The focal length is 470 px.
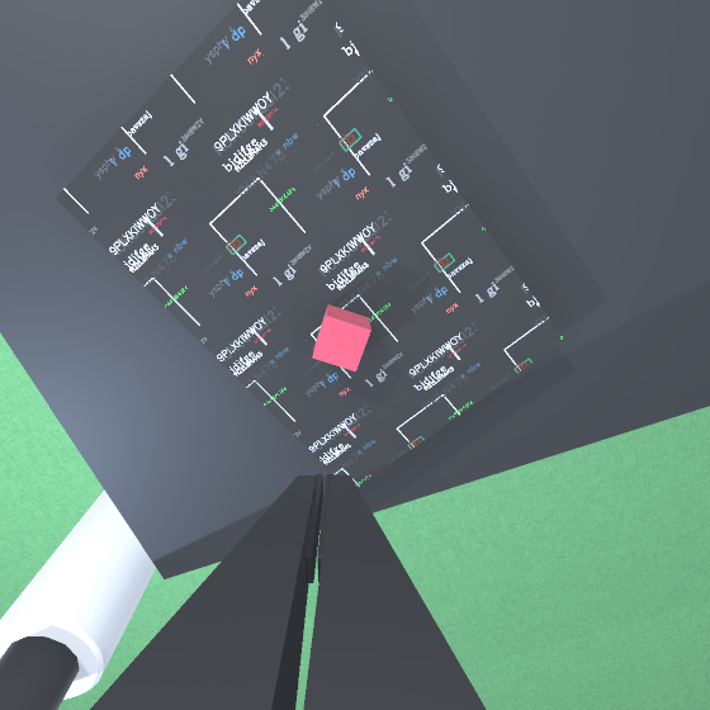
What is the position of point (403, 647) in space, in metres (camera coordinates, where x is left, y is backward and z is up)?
(-0.008, -0.073, -0.045)

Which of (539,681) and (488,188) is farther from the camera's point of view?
(539,681)

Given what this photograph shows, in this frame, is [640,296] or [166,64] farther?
[640,296]

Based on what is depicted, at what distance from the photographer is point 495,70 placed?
0.249 meters

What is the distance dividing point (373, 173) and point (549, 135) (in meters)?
0.103

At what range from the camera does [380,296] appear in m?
0.267

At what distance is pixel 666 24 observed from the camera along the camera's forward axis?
0.799ft

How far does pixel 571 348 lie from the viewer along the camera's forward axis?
0.303 m

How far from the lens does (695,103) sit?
0.256m

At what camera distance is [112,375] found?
305 mm

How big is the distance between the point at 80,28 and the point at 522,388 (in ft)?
1.063

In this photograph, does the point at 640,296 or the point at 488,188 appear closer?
the point at 488,188

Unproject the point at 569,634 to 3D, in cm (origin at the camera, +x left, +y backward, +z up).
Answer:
(-64.5, -140.7, -84.0)

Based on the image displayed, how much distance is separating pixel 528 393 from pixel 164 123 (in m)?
0.267

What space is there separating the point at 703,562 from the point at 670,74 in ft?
5.024

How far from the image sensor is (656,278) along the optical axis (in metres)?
0.289

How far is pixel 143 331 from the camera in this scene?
0.295m
